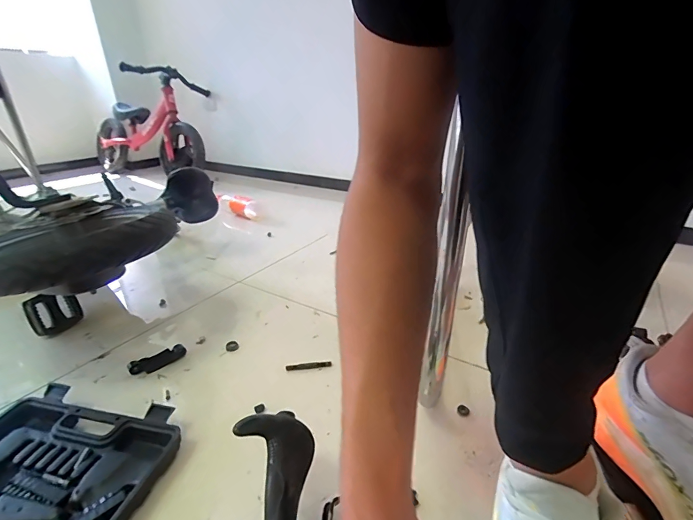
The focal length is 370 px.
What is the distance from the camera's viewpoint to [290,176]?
175.1 cm

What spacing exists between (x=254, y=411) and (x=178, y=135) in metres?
1.468

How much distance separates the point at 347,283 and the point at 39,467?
0.441m

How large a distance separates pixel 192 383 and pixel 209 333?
12.1 cm

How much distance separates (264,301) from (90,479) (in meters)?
0.410

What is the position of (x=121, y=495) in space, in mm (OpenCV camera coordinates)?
(-233, 244, 390)

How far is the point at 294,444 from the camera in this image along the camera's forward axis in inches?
14.67

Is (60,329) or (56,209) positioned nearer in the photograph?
(56,209)

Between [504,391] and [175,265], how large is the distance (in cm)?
92.0

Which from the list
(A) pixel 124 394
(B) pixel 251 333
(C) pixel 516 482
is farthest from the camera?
(B) pixel 251 333

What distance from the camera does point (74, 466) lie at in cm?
42.4

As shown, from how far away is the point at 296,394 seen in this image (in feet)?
1.759

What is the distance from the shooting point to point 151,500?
1.316 ft

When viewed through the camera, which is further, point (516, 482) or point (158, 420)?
point (158, 420)

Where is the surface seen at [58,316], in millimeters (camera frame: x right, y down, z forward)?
(-528, 105, 694)

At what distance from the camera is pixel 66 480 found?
1.355 ft

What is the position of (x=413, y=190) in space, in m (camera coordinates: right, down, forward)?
(0.048, -0.050, 0.268)

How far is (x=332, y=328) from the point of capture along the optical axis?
0.679 meters

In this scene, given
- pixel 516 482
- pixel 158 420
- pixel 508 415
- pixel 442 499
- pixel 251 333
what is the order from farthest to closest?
pixel 251 333 → pixel 158 420 → pixel 442 499 → pixel 516 482 → pixel 508 415

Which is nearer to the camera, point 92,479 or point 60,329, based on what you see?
point 92,479

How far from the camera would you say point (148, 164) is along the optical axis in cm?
198.7

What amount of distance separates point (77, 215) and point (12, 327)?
2.026 ft

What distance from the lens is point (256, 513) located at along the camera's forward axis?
0.396 metres
